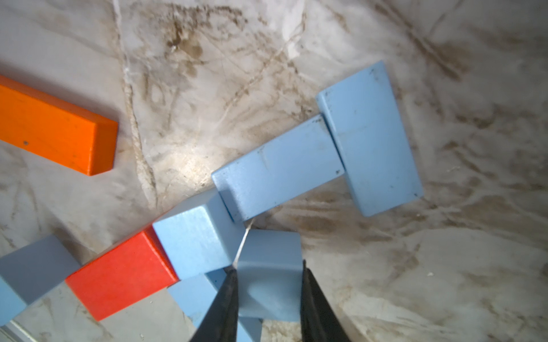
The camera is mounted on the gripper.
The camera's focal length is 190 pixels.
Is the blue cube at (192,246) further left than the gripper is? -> yes
